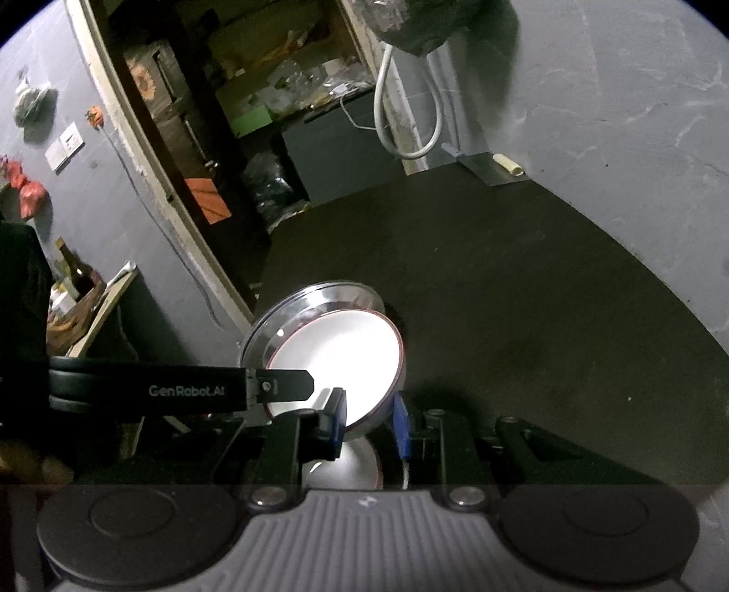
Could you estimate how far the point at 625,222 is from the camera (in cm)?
30.2

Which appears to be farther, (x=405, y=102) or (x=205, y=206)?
(x=205, y=206)

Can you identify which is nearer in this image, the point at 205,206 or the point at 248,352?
the point at 248,352

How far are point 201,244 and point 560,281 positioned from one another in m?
1.04

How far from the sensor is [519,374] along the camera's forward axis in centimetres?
25.8

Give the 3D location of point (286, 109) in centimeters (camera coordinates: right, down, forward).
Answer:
(-48.7, -122.0, 171.4)

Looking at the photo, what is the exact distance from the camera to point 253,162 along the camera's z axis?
69.63 inches

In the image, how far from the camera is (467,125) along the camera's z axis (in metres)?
0.69

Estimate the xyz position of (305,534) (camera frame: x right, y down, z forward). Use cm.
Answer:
(-1.0, 3.5, 4.4)

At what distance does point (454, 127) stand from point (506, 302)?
66.2 centimetres

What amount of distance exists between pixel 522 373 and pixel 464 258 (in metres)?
0.18

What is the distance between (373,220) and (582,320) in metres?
0.38

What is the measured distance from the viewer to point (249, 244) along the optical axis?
177.3cm

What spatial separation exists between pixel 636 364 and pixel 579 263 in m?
0.15

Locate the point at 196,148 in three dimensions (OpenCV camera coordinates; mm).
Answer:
(-889, -849, 1431)

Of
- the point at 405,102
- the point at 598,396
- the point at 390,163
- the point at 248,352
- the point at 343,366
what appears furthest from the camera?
the point at 390,163

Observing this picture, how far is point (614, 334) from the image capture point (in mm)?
246

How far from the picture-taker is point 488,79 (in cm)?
47.8

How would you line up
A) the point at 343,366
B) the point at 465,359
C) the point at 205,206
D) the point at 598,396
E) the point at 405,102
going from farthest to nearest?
the point at 205,206
the point at 405,102
the point at 465,359
the point at 598,396
the point at 343,366

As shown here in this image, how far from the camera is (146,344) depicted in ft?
3.70

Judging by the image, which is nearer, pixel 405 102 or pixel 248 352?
pixel 248 352

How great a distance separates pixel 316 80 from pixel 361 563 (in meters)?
2.25

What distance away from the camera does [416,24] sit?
1.223 ft
